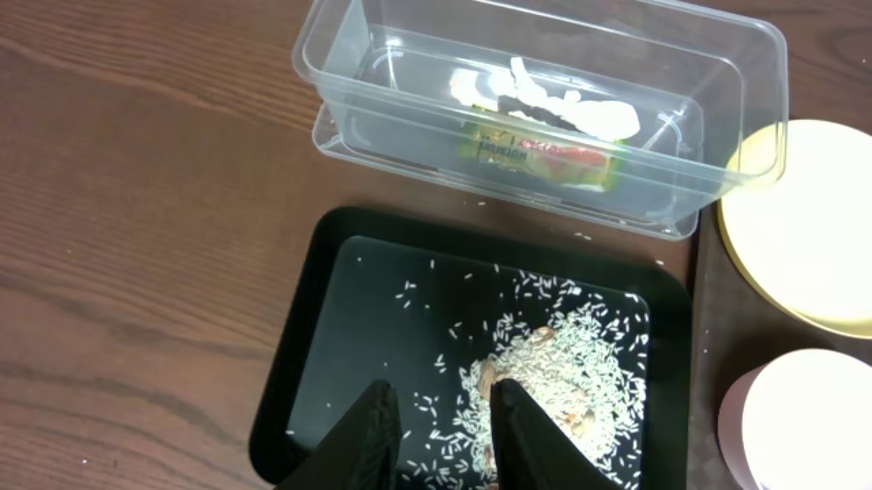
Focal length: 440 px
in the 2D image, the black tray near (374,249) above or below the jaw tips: above
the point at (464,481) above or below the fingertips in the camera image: below
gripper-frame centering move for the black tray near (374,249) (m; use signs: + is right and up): [-0.051, -0.085]
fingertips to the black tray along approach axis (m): 0.242
